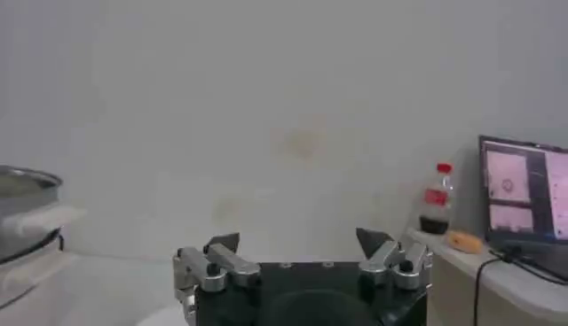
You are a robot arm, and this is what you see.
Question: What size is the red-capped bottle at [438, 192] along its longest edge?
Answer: It measures roughly 166 mm.

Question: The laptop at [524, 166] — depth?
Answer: It's about 710 mm away.

